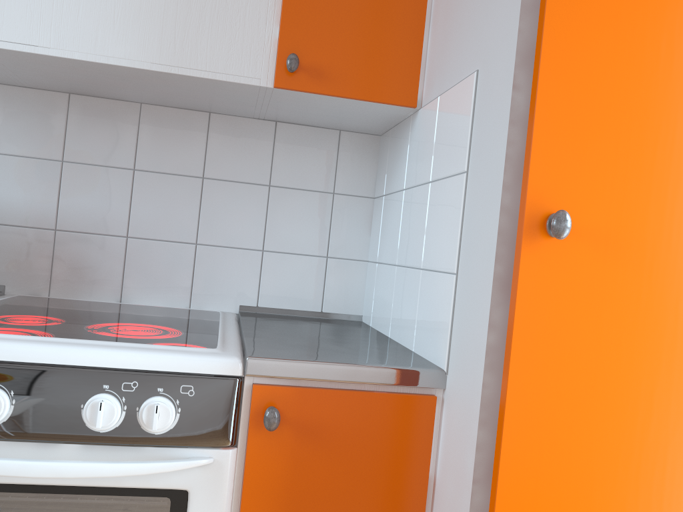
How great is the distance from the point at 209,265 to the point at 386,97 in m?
0.68

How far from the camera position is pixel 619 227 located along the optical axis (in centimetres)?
83

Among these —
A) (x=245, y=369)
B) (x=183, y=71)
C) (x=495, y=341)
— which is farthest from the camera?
(x=183, y=71)

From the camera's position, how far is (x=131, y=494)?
0.99 meters

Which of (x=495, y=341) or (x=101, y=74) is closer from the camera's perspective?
(x=495, y=341)

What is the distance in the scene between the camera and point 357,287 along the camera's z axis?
173 centimetres

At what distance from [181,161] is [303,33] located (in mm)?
527

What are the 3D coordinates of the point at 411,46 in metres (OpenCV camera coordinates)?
(0.21, -0.47, 1.38)

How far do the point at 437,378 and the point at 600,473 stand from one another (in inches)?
12.3

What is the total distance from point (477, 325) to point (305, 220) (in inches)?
32.3

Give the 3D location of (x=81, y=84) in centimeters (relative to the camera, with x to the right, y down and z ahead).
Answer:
(-61, -42, 149)

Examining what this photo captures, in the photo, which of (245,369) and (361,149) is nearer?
(245,369)

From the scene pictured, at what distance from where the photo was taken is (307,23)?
1.34m

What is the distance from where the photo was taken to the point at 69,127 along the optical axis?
1596 mm

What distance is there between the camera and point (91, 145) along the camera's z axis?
1605 mm

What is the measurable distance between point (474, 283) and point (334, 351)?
32cm

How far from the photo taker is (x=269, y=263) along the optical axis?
169cm

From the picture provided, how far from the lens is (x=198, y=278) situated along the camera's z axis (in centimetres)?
166

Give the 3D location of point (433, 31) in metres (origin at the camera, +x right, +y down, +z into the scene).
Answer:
(0.25, -0.50, 1.36)

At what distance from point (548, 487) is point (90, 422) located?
0.70 m

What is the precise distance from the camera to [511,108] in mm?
934

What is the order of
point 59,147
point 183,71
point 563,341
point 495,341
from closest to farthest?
point 563,341 → point 495,341 → point 183,71 → point 59,147
